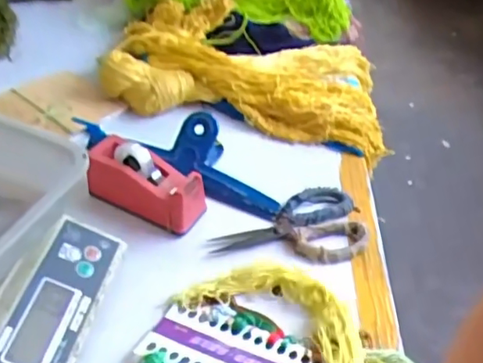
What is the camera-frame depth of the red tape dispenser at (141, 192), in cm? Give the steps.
Edge pixels: (88, 154), (206, 209)
Real size across the view ≈ 16.6 cm
Apparent size = √((206 - 88)² + (209 - 154)²) = 130 px
Focal length ≈ 570 px
Distance = focal length × real size / apparent size = 570 × 16.6 / 130 = 72.8 cm
